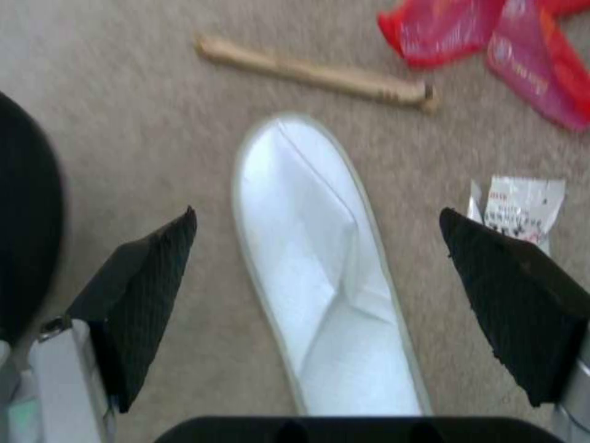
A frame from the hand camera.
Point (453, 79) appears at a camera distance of 26.6cm.
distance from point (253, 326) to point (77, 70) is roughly 31.7cm
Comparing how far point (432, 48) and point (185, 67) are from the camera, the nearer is point (432, 48).
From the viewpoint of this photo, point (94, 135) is 30.9cm away.
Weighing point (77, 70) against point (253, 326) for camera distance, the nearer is point (253, 326).
